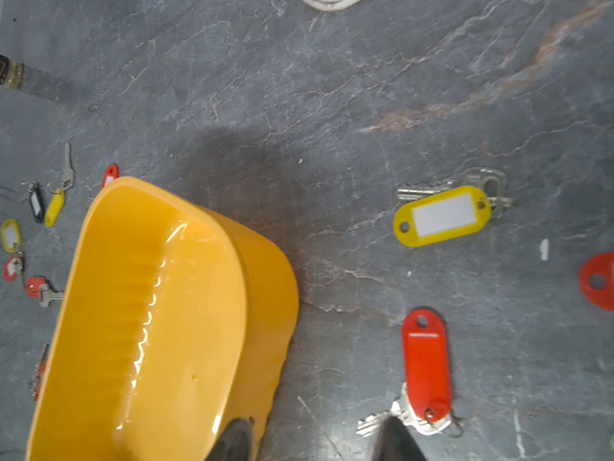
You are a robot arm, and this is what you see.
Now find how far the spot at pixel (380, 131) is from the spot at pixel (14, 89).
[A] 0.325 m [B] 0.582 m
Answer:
B
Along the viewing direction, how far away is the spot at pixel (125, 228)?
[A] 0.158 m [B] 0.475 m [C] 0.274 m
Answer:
C
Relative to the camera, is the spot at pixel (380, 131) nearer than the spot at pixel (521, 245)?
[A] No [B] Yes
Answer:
A
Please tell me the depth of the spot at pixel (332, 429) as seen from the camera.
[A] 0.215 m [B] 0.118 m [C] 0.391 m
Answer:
A
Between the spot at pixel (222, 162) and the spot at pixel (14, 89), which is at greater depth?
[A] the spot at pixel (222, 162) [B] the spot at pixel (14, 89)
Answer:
B
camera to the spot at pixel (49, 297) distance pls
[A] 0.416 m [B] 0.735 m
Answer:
A
